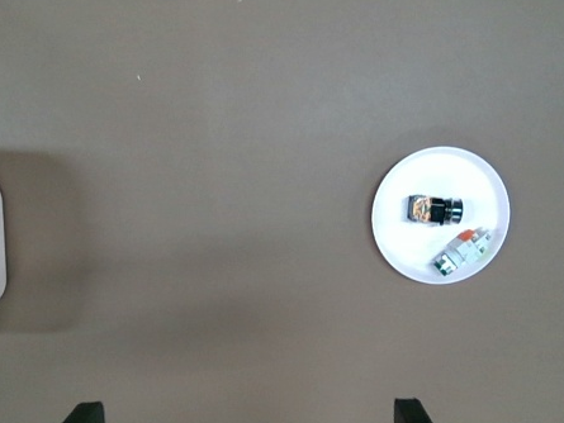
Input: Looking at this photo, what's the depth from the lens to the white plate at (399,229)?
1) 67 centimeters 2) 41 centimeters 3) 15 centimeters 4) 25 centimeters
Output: 1
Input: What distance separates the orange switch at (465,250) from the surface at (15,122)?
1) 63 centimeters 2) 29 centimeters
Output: 1
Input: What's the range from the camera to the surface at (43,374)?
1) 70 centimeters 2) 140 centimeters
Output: 1
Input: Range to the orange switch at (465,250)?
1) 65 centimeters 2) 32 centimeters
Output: 1
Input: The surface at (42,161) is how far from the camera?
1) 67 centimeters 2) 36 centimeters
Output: 1
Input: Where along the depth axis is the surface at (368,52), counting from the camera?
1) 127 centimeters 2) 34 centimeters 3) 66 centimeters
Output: 3
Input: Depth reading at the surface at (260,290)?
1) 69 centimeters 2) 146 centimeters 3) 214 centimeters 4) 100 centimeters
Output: 1
